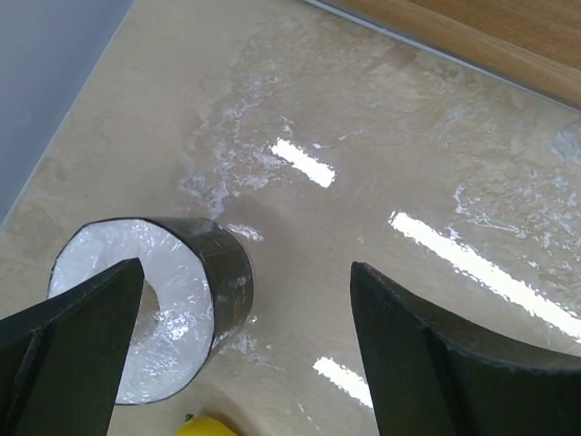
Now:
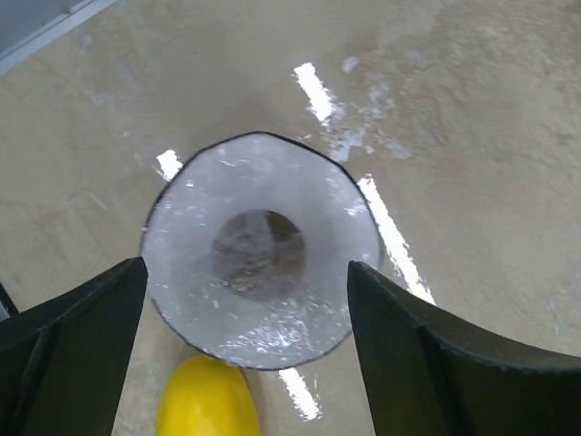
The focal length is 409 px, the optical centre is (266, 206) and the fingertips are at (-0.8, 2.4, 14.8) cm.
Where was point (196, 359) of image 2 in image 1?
[183, 429]
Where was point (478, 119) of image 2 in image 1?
[301, 128]
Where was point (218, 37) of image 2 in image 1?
[97, 176]
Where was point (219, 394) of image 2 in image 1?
out of view
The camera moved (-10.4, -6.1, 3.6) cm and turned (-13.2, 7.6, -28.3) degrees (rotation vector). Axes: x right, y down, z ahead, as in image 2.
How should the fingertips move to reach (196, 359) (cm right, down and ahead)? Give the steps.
Match in image 1: (183, 429)
Lens distortion: small
Without the rotation = (183, 429) rotated by (13.2, -7.6, 28.3) degrees = (63, 255)
Parallax in x = 63 − 196 = -133 px
Pixels from centre = 63 − 266 = -203 px
Depth = (focal length × move right − pixels from centre × move ahead) ÷ parallax = (409 × (-10.4) − (-203) × 3.6) ÷ (-133) = (-4253.6 − (-730.8)) ÷ (-133) = -3522.8 ÷ (-133) = 26.5 cm
Right of the camera = (x − centre x) × depth ÷ focal length = (196 − 266) × 26.5 ÷ 409 = -4.5 cm
Down from the camera = (y − centre y) × depth ÷ focal length = (359 − 206) × 26.5 ÷ 409 = 9.9 cm
From the fingertips = (right, down, depth) − fingertips = (-4.5, 9.9, 26.5) − (-0.8, 2.4, 14.8) = (-3.7, 7.5, 11.7) cm
Between the fingers? no
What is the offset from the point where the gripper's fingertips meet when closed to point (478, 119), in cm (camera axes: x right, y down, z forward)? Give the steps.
Match in image 1: (301, 128)
Lens distortion: small
Without the rotation = (301, 128) rotated by (13.2, -7.6, 28.3) degrees = (308, 44)
Parallax in x = 308 − 478 = -170 px
Pixels from centre = 308 − 266 = 42 px
Depth = (focal length × move right − pixels from centre × move ahead) ÷ parallax = (409 × (-10.4) − 42 × 3.6) ÷ (-170) = (-4253.6 − 151.2) ÷ (-170) = -4404.8 ÷ (-170) = 25.9 cm
Right of the camera = (x − centre x) × depth ÷ focal length = (478 − 266) × 25.9 ÷ 409 = 13.4 cm
Down from the camera = (y − centre y) × depth ÷ focal length = (119 − 206) × 25.9 ÷ 409 = -5.5 cm
From the fingertips = (right, down, depth) − fingertips = (13.4, -5.5, 25.9) − (-0.8, 2.4, 14.8) = (14.2, -7.9, 11.1) cm
Between the fingers? no
